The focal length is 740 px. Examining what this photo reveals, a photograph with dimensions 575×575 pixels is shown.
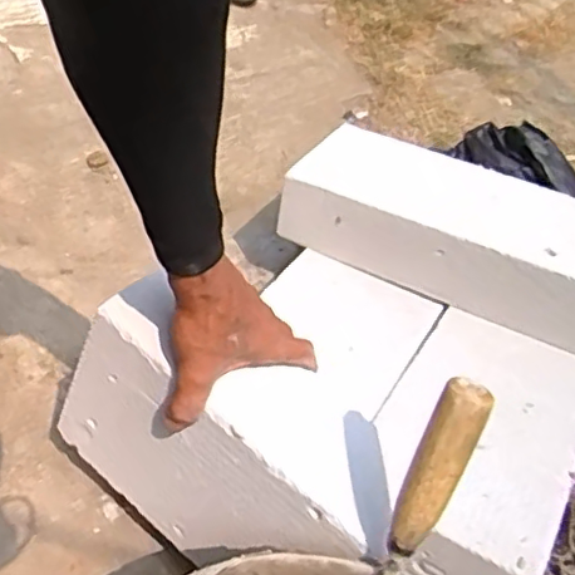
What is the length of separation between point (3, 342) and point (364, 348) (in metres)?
0.435

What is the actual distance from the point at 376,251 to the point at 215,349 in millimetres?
435

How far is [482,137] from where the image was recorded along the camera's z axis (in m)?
1.157

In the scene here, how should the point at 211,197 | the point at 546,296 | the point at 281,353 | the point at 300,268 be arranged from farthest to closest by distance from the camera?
the point at 300,268
the point at 546,296
the point at 281,353
the point at 211,197

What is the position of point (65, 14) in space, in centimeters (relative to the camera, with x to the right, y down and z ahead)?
(-11.0, -13.6, 35.8)

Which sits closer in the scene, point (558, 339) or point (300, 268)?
point (558, 339)

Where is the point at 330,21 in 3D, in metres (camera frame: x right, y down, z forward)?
(0.093, -0.586, 1.628)

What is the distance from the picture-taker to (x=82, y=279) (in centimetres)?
95.3

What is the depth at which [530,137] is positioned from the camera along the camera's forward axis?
3.673 ft

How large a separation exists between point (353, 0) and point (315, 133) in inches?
22.65

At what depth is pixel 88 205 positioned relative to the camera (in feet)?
3.548

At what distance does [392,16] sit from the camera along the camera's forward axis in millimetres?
1708

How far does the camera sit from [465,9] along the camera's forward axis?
178.6 centimetres

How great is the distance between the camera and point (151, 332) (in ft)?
1.832

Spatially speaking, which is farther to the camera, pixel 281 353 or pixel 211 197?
pixel 281 353

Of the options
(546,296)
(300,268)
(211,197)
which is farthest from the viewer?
(300,268)

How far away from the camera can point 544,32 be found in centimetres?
177.6

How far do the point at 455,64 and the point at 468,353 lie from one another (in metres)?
0.902

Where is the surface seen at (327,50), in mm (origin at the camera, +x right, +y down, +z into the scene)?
(80, -492, 1536)

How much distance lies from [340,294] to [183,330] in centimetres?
45.9

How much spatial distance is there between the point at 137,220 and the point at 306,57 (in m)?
0.607

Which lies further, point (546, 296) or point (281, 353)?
point (546, 296)

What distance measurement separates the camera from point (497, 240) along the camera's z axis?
0.878 m
